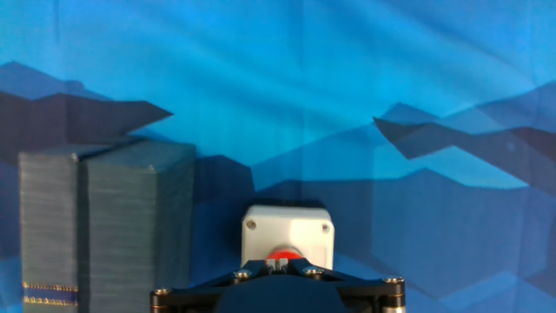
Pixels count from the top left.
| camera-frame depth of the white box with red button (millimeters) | 295 |
